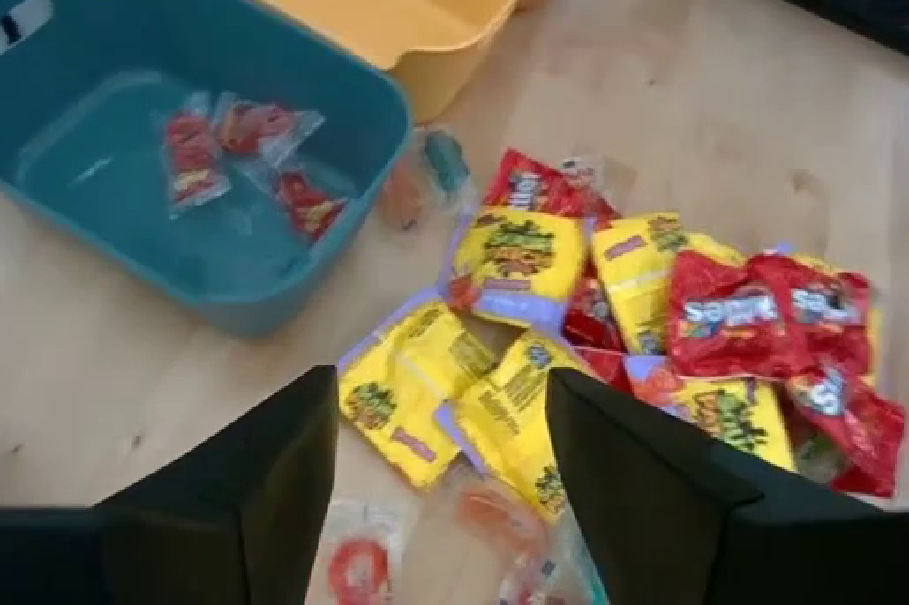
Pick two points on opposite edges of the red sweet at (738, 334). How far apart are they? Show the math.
Real span ≈ 5.8 cm
Opposite edges: (737, 375), (740, 266)
Span in the image = √((740 − 737)² + (375 − 266)²) = 109 px
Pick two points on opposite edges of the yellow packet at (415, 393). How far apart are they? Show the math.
Real span ≈ 7.5 cm
Opposite edges: (368, 437), (476, 338)
Span in the image = √((476 − 368)² + (437 − 338)²) = 147 px
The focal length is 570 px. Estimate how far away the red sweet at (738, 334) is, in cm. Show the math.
Distance from the camera = focal length × real span / span in the image = 570 × 5.8 / 109 = 30.3 cm
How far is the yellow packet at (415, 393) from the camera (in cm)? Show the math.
Distance from the camera = focal length × real span / span in the image = 570 × 7.5 / 147 = 29.1 cm
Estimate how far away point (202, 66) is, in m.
0.33
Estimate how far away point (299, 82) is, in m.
0.30
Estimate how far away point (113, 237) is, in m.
0.30
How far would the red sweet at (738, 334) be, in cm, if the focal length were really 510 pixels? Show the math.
Distance from the camera = focal length × real span / span in the image = 510 × 5.8 / 109 = 27.1 cm
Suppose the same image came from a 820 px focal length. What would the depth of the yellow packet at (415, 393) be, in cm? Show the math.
Distance from the camera = focal length × real span / span in the image = 820 × 7.5 / 147 = 41.8 cm
